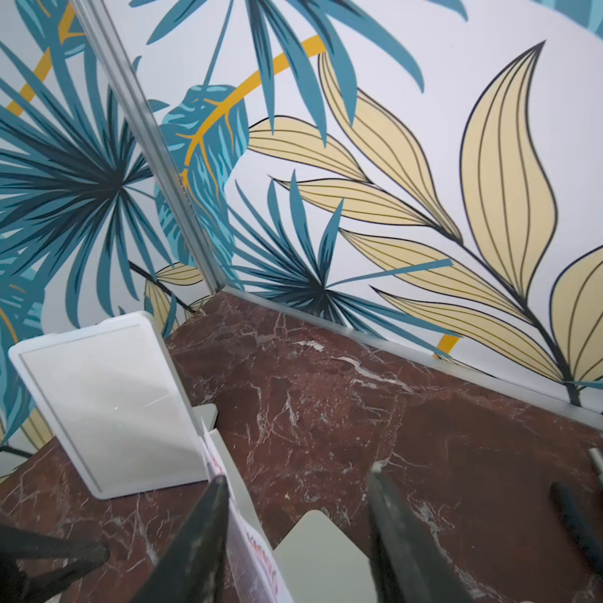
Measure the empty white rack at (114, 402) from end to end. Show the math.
True span ≈ 22.0 cm
Edges: (77, 330), (175, 486)
Span in pixels = sqrt((175 - 77)^2 + (486 - 330)^2) = 184 px
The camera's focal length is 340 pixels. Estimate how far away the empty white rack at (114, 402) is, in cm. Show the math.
Distance from the camera = focal length * true span / span in pixels = 340 * 22.0 / 184 = 40.7 cm
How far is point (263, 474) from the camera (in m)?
0.420
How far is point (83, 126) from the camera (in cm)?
55.0
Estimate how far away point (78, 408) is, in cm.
40.0
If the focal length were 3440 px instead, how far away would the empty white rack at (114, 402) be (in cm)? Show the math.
Distance from the camera = focal length * true span / span in pixels = 3440 * 22.0 / 184 = 411.3 cm
